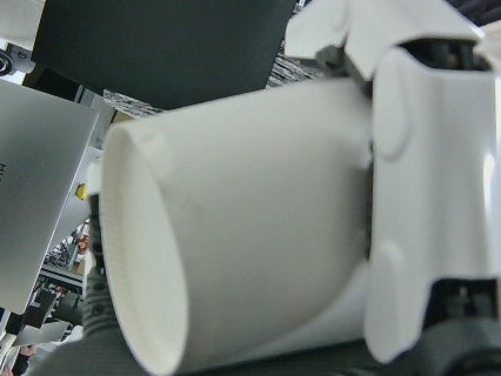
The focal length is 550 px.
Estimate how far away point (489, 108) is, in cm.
8.4
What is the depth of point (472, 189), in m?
0.082
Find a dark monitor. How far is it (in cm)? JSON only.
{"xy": [169, 1], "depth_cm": 71.3}
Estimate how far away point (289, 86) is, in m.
0.113
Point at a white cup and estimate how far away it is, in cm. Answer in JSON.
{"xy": [235, 200], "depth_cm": 9.6}
